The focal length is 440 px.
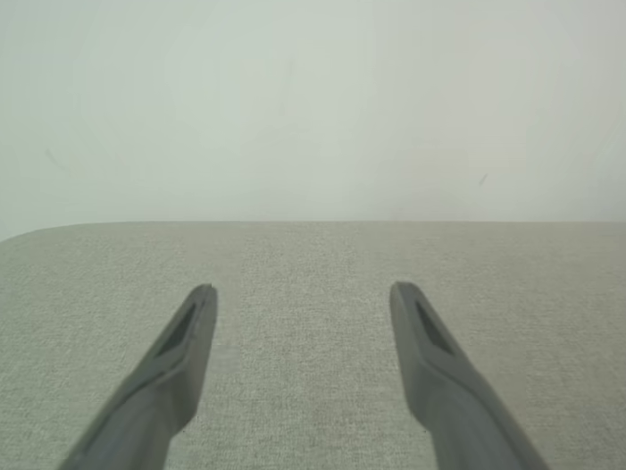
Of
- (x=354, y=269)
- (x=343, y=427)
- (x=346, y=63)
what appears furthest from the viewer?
(x=346, y=63)

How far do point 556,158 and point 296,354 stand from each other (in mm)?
536

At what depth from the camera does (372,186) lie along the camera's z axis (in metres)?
0.631

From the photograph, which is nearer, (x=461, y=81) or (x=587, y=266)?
(x=587, y=266)

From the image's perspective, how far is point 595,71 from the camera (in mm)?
585

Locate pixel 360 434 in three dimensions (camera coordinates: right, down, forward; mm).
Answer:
(24, 101, 211)

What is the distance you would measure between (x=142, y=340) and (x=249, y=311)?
0.073 meters

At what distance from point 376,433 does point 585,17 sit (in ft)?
1.927

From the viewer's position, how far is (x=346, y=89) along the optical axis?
58.1 centimetres

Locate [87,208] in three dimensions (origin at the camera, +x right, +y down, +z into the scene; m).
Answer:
(-0.324, -0.038, 0.621)

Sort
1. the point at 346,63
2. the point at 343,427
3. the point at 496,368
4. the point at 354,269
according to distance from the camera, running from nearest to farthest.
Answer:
1. the point at 343,427
2. the point at 496,368
3. the point at 354,269
4. the point at 346,63

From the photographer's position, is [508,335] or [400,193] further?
[400,193]

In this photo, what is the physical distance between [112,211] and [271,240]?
1.078ft

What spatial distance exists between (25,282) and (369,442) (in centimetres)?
31.0

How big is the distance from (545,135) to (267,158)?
0.378 m

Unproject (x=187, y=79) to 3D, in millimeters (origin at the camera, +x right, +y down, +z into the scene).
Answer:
(-159, -196, 567)

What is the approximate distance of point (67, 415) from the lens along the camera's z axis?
0.218m

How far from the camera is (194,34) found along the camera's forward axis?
0.549m

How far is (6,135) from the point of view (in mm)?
580

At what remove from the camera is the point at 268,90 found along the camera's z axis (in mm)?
577

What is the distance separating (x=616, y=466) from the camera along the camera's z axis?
0.198 metres

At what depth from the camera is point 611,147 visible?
0.623m
